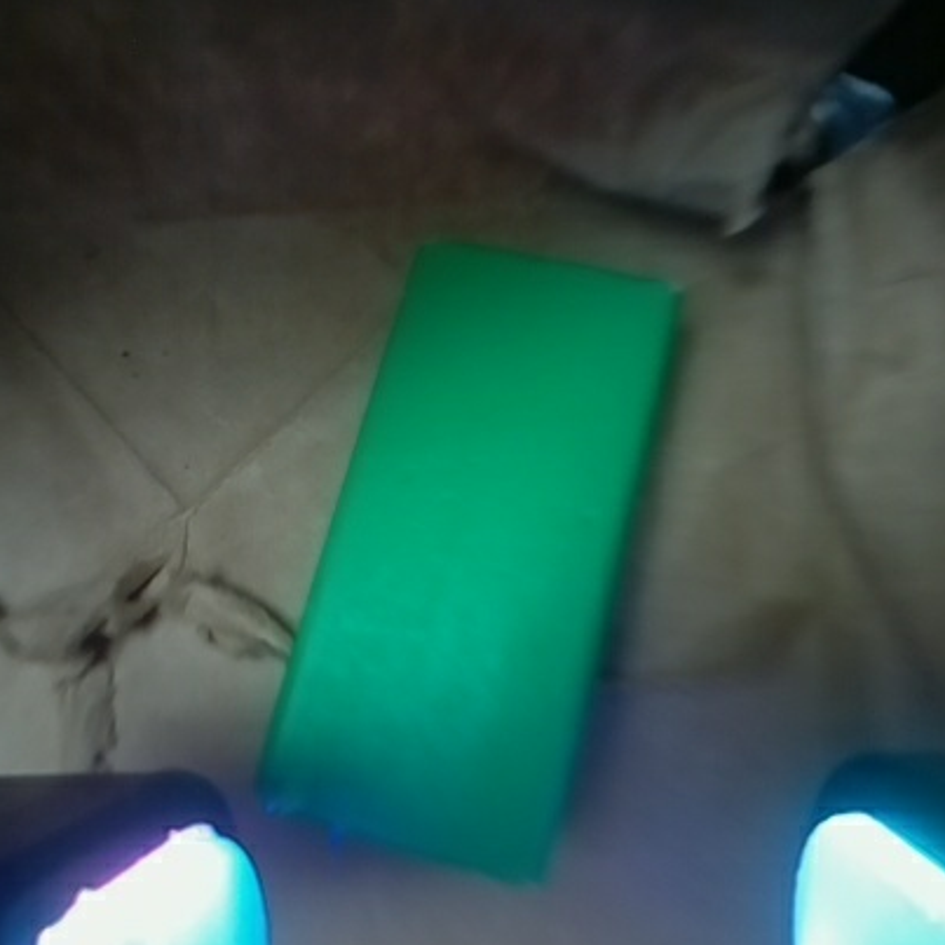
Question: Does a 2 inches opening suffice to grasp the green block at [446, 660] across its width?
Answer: yes

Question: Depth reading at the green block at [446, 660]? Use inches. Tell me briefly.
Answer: Around 2.9 inches.

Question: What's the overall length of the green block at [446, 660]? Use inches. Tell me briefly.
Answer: Roughly 2.4 inches.

